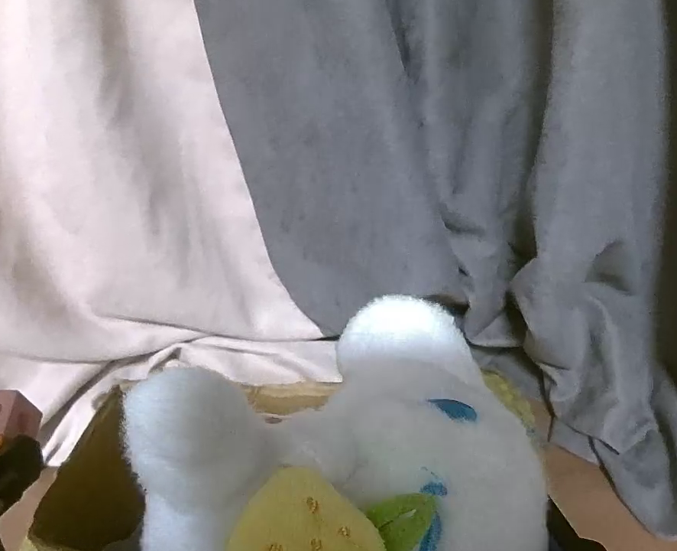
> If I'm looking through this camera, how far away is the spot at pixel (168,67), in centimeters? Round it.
Around 39 centimeters.
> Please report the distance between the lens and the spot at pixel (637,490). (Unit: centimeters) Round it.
Around 34 centimeters.
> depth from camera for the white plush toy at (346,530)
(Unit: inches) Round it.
Around 3 inches.
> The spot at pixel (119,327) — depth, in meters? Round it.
Around 0.47 meters.
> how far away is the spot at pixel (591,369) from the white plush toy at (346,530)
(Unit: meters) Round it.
Around 0.43 meters.
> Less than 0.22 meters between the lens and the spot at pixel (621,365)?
No.
